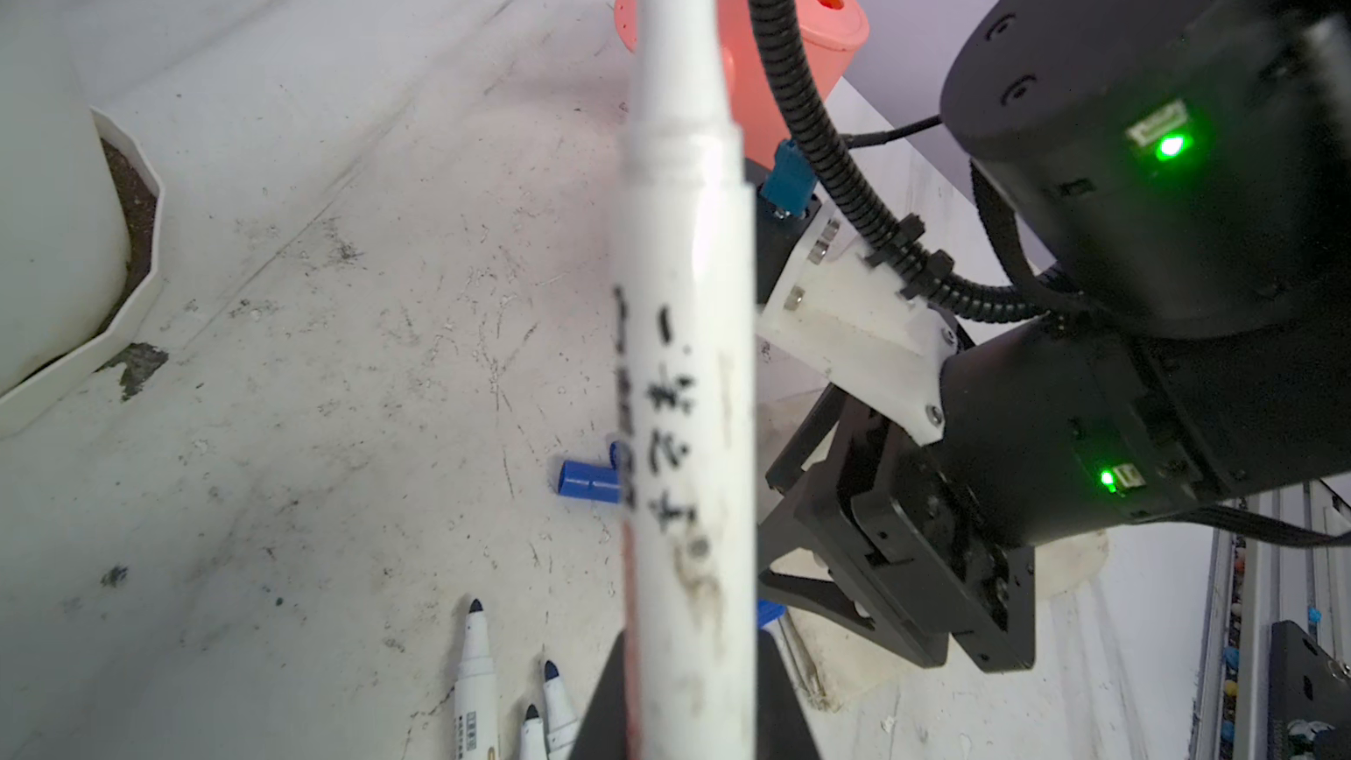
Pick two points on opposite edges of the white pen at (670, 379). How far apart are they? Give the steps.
True size ≈ 1.3 cm
Endpoints: (617, 380), (754, 379)
Size in pixels = sqrt((754 - 617)^2 + (380 - 379)^2) = 137 px
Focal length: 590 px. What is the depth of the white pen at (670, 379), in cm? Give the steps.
Depth = focal length * true size / size in pixels = 590 * 1.3 / 137 = 5.6 cm
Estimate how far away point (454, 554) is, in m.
0.221
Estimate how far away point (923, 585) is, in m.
0.158
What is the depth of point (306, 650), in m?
0.189
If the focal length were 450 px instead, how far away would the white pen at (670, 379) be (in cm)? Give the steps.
Depth = focal length * true size / size in pixels = 450 * 1.3 / 137 = 4.3 cm
